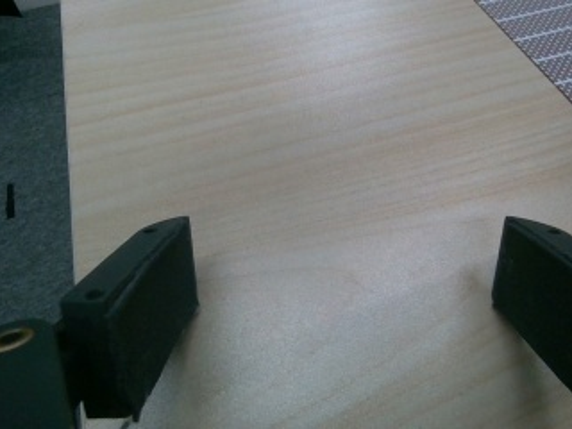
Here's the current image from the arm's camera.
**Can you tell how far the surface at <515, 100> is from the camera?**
The surface at <515, 100> sits about 133 mm away.

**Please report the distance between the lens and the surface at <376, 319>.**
About 98 mm from the camera.

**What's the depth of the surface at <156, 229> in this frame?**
80 mm or so.

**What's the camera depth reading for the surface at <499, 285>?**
Looks like 96 mm.

